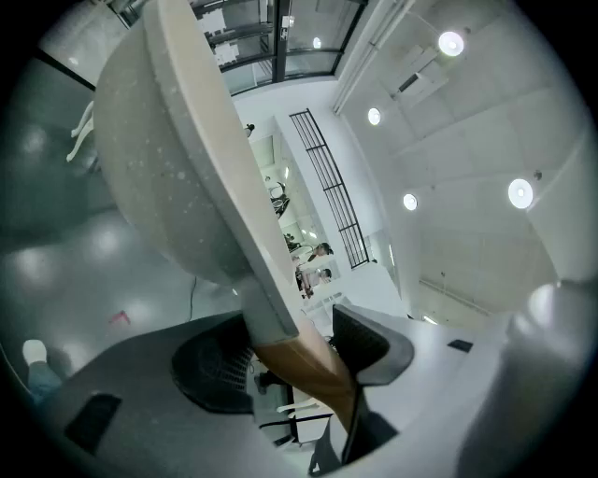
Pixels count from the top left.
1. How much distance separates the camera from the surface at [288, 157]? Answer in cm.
439.1 cm.
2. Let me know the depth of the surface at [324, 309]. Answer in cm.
296.8 cm, roughly.
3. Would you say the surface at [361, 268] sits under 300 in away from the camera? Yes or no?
yes
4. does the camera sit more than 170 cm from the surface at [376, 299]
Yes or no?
yes
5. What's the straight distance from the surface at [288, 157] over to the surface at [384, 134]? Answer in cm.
About 332.8 cm apart.
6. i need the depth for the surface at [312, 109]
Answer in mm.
Roughly 3722 mm.
